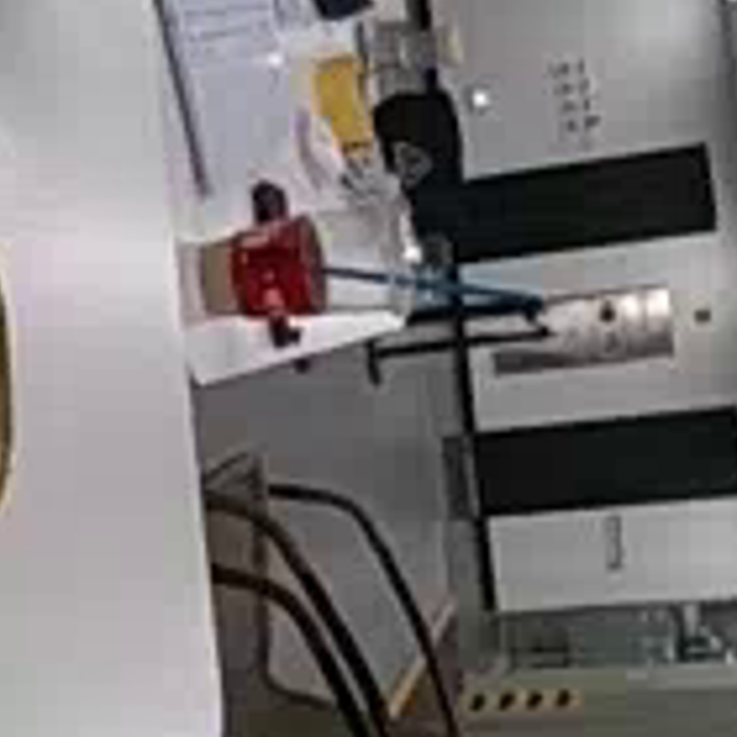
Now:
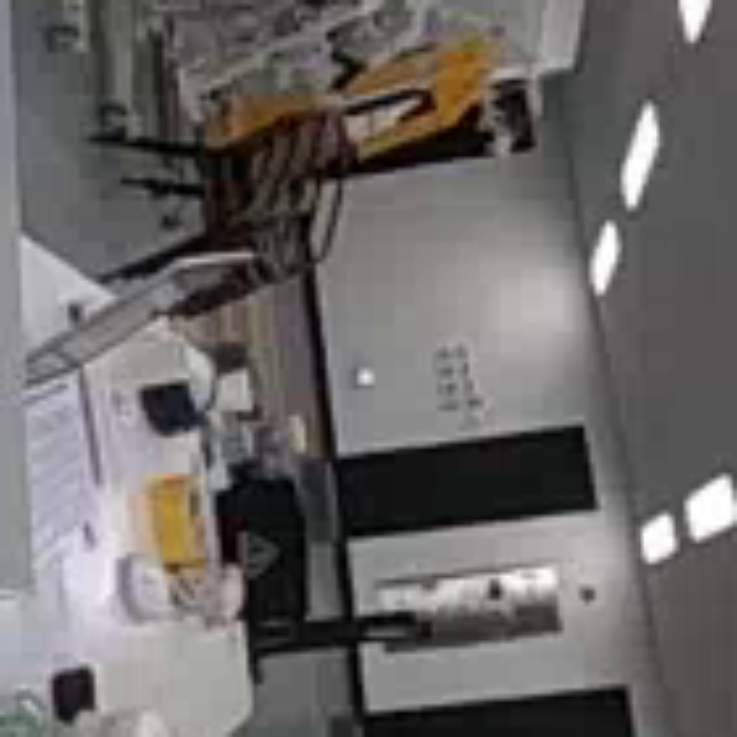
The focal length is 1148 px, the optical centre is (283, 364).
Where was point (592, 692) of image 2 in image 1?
[701, 412]
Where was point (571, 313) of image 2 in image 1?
[699, 25]
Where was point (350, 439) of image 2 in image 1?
[462, 160]
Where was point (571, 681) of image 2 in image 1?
[681, 402]
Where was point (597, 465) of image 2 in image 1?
[718, 185]
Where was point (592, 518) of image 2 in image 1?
[710, 239]
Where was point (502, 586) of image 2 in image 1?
[615, 309]
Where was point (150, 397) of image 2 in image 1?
out of view
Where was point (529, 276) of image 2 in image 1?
out of view
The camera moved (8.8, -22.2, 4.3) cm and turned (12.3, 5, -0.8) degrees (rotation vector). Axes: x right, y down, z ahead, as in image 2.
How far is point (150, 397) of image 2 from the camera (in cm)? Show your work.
In image 1: out of view, so can't triangulate
Depth ≈ 147.3 cm
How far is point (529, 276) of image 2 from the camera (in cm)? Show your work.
In image 1: out of view, so can't triangulate
Depth ≈ 877.1 cm
